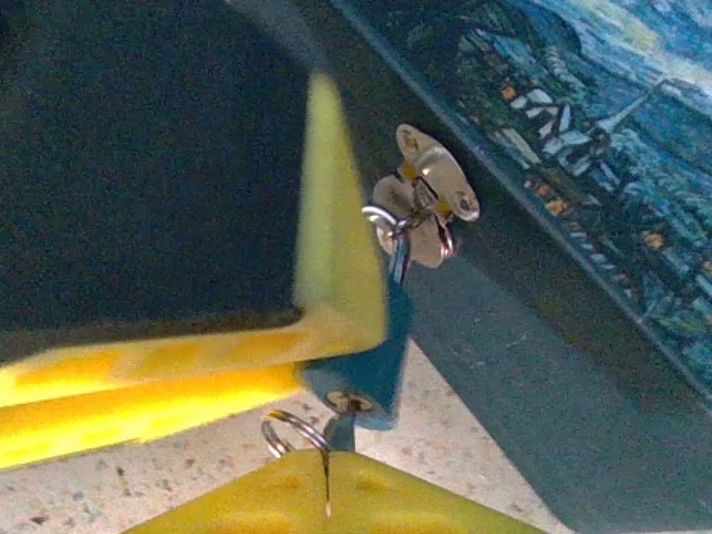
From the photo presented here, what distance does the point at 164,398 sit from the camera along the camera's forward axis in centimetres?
9.2

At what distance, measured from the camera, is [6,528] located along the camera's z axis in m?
0.13

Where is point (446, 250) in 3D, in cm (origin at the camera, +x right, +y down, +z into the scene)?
(1.8, -0.3, 12.0)

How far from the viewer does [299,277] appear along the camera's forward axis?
0.200 feet

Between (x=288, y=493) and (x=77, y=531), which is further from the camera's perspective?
(x=77, y=531)

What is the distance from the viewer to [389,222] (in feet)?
0.41

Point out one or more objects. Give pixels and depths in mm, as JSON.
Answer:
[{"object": "key", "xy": [343, 430], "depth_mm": 109}]

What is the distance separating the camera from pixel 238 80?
0.07 metres

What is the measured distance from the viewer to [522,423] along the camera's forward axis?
141mm

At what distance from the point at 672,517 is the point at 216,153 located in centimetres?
10.8

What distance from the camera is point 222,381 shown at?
0.10 m

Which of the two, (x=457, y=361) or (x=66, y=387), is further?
(x=457, y=361)

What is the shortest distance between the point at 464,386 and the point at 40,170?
0.416ft

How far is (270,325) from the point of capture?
0.06 m

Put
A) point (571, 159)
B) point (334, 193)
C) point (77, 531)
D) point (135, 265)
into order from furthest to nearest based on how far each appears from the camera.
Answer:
point (77, 531)
point (571, 159)
point (334, 193)
point (135, 265)

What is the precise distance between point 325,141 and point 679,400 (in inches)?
2.68

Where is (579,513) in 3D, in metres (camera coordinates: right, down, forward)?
(0.053, 0.058, 0.144)
